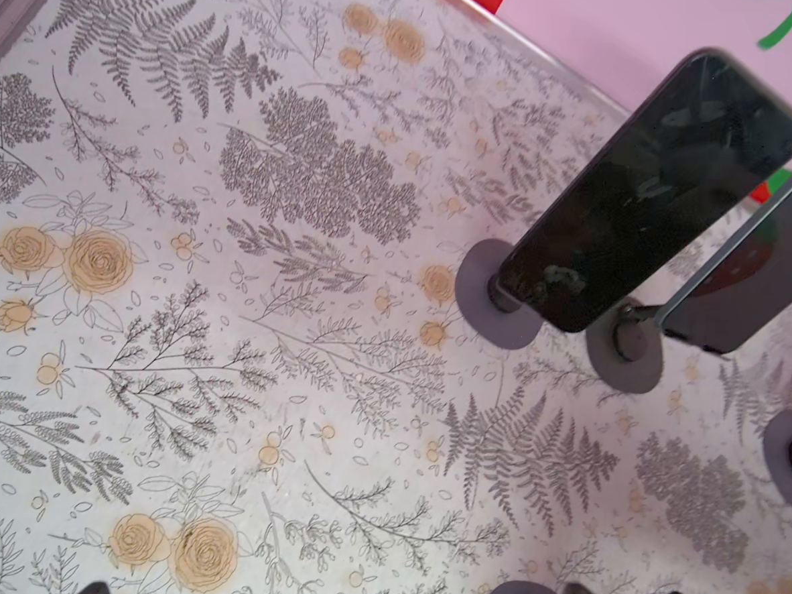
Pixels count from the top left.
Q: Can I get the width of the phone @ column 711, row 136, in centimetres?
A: 7.2
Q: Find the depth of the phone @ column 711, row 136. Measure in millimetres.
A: 227
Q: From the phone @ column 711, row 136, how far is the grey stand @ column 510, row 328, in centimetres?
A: 16.8
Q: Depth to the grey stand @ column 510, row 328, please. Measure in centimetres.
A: 36.3
